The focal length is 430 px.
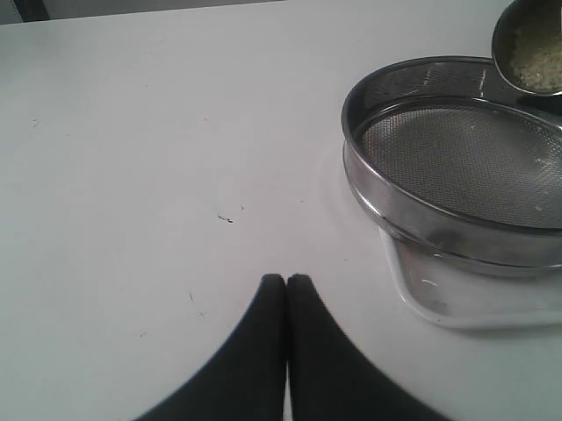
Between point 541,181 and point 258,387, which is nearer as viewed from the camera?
point 258,387

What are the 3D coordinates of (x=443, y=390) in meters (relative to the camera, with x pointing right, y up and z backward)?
(0.083, -0.102, -0.223)

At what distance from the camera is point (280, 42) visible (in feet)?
1.830

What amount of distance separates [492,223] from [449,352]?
0.243 ft

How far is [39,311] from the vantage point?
0.895 ft

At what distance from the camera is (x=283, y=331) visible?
8.9 centimetres

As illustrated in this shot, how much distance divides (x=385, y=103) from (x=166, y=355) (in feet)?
0.867

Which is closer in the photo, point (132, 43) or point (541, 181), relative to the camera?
point (541, 181)

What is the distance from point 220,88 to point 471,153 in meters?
0.267

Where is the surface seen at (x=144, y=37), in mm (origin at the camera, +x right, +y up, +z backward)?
(-185, 210, -596)

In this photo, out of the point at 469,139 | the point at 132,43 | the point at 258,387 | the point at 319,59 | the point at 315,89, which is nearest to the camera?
the point at 258,387

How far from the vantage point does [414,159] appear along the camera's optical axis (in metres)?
0.341

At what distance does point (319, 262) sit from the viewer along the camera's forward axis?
0.288m

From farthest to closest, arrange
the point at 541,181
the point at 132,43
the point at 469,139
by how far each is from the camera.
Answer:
the point at 132,43, the point at 469,139, the point at 541,181

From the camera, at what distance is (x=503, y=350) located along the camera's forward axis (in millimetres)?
237

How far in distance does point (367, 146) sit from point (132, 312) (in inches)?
8.42

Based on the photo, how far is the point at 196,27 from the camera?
61.0cm

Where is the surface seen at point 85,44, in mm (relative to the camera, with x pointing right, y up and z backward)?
(-262, 197, -587)

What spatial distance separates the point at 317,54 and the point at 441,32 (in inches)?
6.46

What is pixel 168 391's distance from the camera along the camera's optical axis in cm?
23.1

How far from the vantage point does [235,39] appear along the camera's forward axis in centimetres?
57.1

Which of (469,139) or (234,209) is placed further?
(469,139)

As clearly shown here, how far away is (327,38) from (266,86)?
0.461 ft
